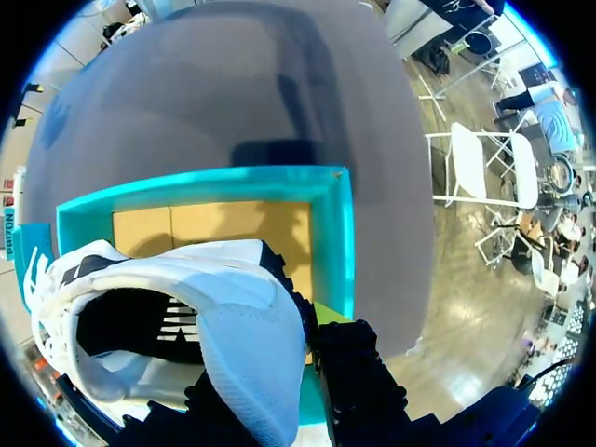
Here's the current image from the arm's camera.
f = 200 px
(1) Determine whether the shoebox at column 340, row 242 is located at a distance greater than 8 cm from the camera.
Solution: Yes
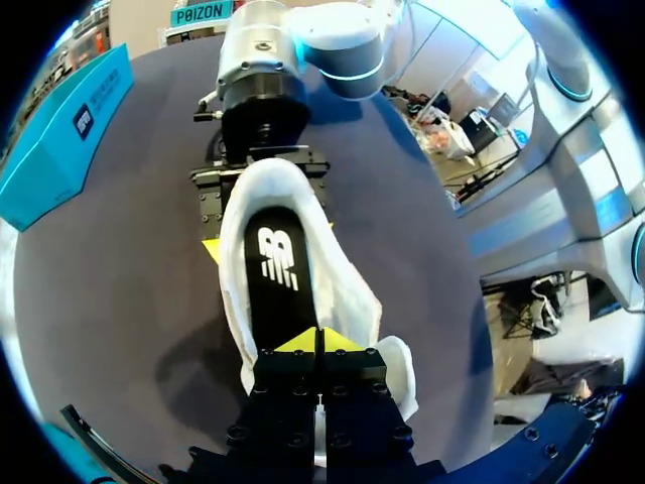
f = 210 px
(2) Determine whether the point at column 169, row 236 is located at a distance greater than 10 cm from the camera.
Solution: Yes
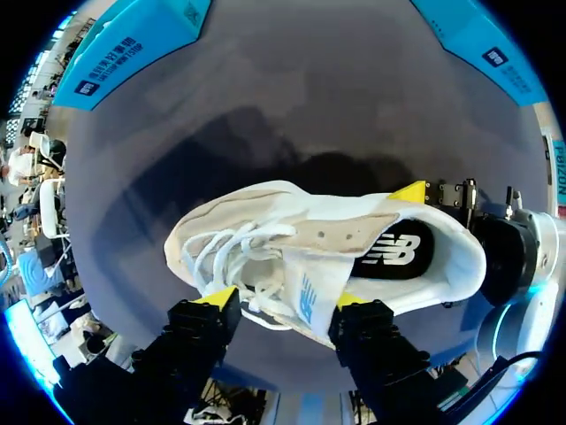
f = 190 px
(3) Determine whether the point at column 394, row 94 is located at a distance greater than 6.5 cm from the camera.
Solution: Yes
